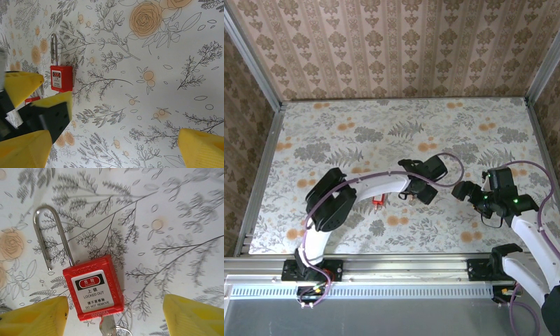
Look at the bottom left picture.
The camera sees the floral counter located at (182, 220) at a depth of 11 centimetres.
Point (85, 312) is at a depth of 11 centimetres.
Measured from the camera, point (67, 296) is 13 centimetres away.
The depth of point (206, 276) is 12 centimetres.
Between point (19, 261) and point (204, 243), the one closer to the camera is point (204, 243).
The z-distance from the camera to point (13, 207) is 13 centimetres.
